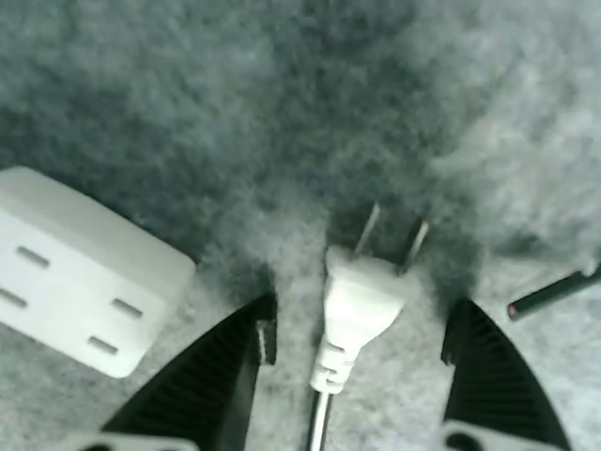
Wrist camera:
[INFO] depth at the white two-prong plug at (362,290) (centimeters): 10.1
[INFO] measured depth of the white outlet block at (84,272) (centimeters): 9.0
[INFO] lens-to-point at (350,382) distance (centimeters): 12.4
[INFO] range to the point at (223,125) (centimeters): 9.5
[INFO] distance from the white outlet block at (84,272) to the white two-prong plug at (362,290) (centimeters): 6.2
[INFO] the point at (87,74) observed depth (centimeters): 9.1
